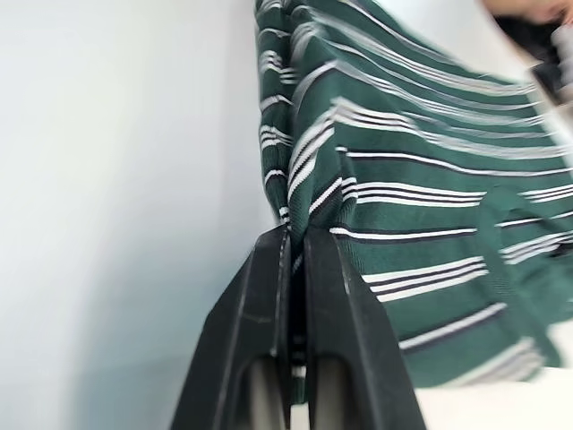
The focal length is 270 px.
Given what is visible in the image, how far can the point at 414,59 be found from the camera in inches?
9.31

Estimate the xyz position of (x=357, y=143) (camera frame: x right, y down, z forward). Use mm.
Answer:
(33, -40, 129)

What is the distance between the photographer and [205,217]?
0.354ft

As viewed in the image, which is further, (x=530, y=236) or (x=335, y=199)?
(x=530, y=236)

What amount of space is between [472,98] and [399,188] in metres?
0.206

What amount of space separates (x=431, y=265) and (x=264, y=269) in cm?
9.2

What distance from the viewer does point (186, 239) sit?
10.4 cm

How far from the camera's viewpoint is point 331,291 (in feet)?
0.202

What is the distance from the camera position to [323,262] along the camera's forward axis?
6.8 centimetres

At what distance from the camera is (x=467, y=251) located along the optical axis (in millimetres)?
145

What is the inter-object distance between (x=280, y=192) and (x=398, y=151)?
0.078m

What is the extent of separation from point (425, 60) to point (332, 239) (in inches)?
10.09

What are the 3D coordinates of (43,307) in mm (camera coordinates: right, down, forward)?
(-75, 25, 83)

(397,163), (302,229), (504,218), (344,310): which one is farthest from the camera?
(504,218)

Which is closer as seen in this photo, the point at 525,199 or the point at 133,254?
the point at 133,254

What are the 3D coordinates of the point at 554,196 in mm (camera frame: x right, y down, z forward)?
(230, -27, 231)

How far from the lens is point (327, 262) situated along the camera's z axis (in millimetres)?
68

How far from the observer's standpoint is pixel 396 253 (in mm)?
116

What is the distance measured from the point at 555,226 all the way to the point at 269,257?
25.9 cm

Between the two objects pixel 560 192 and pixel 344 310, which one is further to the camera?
pixel 560 192

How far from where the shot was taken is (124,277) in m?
0.094

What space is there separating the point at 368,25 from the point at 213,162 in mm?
189

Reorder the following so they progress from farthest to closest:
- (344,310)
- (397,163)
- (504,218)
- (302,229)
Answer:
(504,218)
(397,163)
(302,229)
(344,310)
